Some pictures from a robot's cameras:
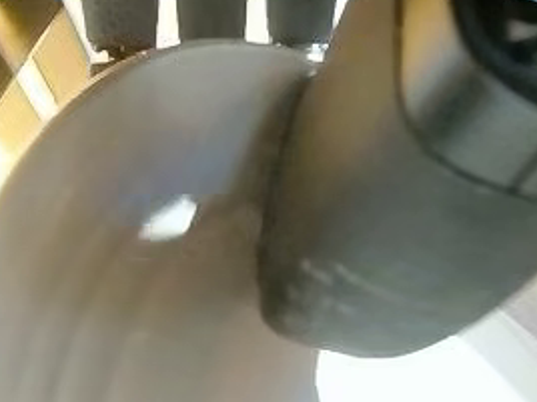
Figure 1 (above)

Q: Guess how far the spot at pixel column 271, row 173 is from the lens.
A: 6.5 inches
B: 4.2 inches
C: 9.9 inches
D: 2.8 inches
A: B: 4.2 inches
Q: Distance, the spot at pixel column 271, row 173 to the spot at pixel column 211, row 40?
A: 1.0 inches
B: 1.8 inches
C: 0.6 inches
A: A: 1.0 inches
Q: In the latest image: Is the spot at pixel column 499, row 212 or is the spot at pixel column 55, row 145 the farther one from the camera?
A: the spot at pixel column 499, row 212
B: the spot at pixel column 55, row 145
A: B: the spot at pixel column 55, row 145
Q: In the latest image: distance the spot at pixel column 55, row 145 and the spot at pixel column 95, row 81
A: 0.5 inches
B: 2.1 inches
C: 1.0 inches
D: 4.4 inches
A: A: 0.5 inches
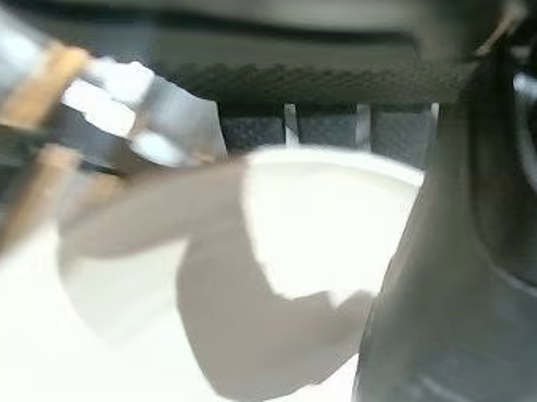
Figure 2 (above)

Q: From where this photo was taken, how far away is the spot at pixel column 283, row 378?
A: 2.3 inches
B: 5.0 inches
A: B: 5.0 inches
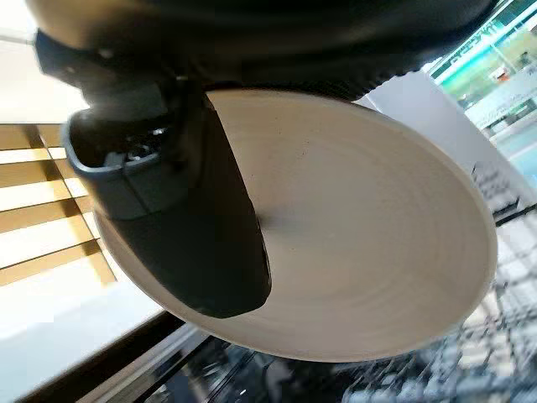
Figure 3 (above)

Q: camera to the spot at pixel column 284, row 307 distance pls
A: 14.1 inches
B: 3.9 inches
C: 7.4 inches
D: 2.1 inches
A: C: 7.4 inches
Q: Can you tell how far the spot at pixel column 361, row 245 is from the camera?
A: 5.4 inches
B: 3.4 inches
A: A: 5.4 inches
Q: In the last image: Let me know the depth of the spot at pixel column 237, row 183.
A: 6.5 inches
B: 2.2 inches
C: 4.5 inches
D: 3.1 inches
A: D: 3.1 inches
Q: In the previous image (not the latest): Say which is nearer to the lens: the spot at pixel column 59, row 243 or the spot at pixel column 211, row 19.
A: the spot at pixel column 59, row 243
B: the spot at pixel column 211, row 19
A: B: the spot at pixel column 211, row 19
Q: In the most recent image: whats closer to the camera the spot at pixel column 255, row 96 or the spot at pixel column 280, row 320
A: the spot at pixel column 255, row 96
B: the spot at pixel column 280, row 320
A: A: the spot at pixel column 255, row 96
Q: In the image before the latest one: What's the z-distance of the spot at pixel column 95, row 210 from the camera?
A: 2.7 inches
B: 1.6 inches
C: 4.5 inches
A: C: 4.5 inches
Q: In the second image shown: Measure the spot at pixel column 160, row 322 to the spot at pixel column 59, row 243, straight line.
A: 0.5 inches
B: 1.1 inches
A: B: 1.1 inches
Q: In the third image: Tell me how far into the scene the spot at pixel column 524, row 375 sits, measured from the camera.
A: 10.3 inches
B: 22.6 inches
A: A: 10.3 inches
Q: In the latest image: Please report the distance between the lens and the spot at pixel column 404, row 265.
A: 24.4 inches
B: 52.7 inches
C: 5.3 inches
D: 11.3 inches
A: C: 5.3 inches
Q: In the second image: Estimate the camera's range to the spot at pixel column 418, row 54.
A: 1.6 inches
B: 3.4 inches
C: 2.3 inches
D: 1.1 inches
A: C: 2.3 inches
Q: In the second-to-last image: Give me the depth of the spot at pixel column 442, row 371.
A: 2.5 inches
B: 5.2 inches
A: A: 2.5 inches
